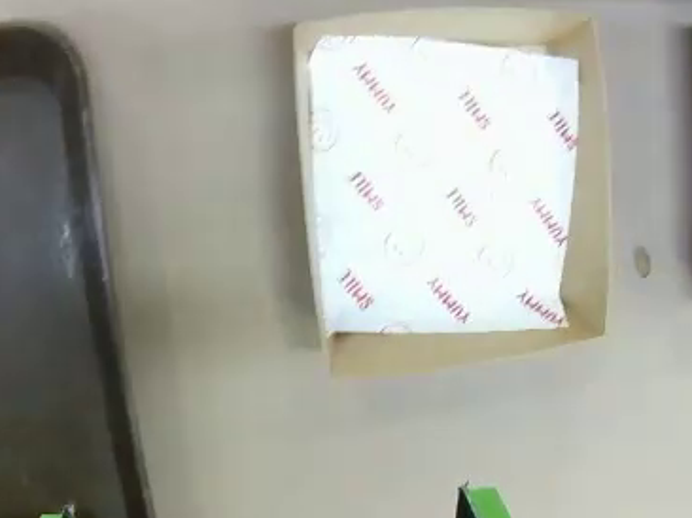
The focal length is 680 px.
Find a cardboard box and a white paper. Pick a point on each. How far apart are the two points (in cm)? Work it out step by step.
Cardboard box: at (534, 29), depth ≈ 27.3 cm
White paper: at (445, 142), depth ≈ 29.3 cm
Difference across the image ≈ 6.3 cm
Depth difference = 29.3 − 27.3 = 2.0 cm
Total distance = √(difference across the image² + depth difference²) = √(6.3² + 2.0²) = 6.6 cm
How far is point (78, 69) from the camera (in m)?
0.252
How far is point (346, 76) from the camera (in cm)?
28.3
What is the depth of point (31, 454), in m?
0.309
